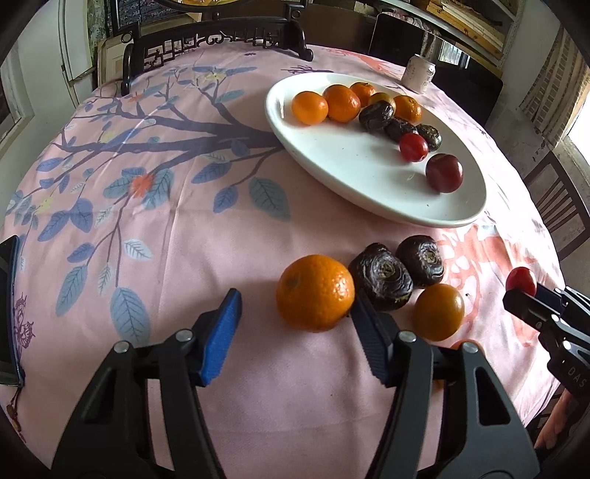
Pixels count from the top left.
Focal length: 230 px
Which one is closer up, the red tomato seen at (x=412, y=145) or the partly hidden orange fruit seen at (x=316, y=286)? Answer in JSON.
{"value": "partly hidden orange fruit"}
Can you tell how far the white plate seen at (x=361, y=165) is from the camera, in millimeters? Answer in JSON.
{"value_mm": 191}
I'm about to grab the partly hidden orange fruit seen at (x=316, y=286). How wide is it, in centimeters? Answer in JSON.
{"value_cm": 3.7}
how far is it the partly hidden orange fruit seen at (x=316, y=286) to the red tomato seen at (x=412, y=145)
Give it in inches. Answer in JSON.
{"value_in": 7.1}
